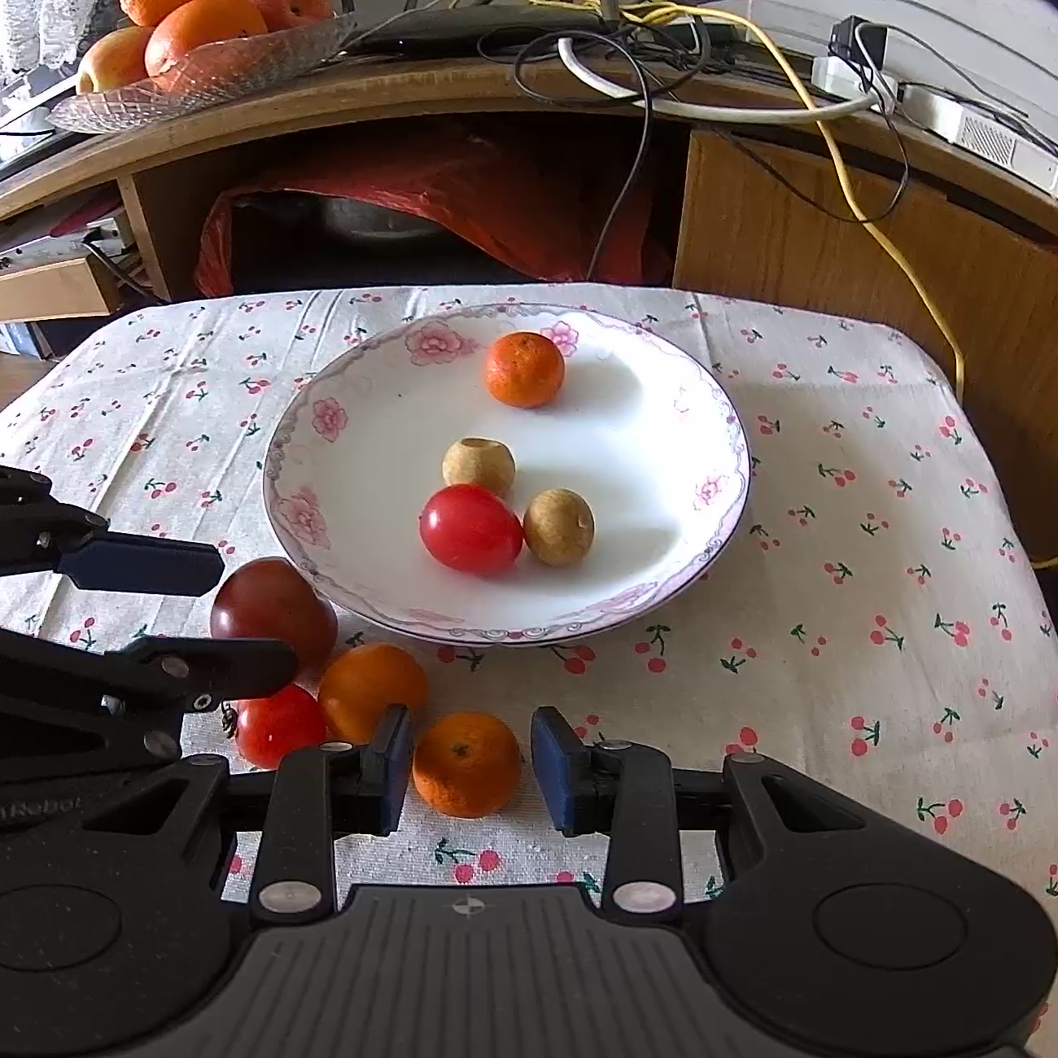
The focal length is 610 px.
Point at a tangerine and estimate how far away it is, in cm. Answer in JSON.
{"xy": [465, 763], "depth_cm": 15.3}
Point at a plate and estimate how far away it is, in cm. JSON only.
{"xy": [706, 440], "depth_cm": 21.3}
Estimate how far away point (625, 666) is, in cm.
18.9
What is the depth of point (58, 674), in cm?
9.4
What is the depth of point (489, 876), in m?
0.155
